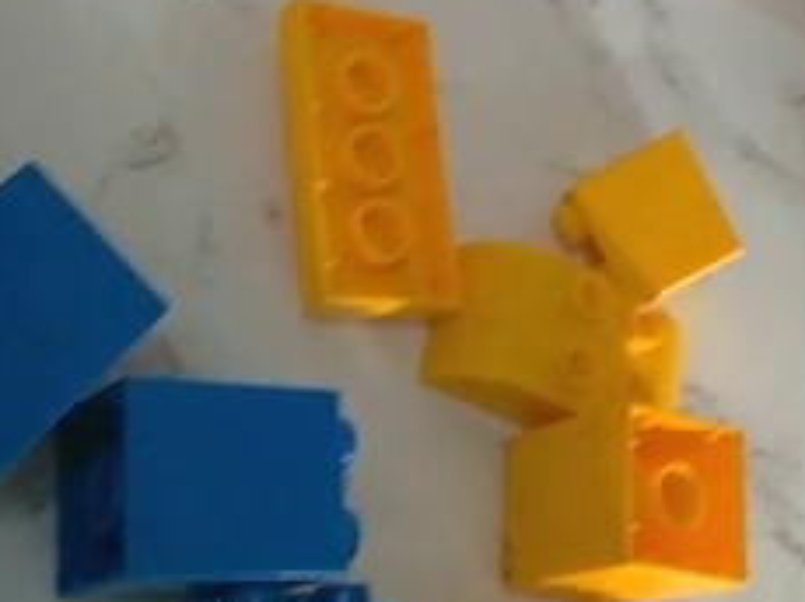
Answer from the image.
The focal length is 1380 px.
If the yellow brick near (x=645, y=211)'s image x-coordinate (increasing rightward) were mistakenly reported using the yellow lego near (x=376, y=229)'s, would the value be too large or too small?
Too small.

If this photo were printed on thin paper and viewed from the back against a light, which side would the yellow brick near (x=645, y=211) be on, left or right?
Left.

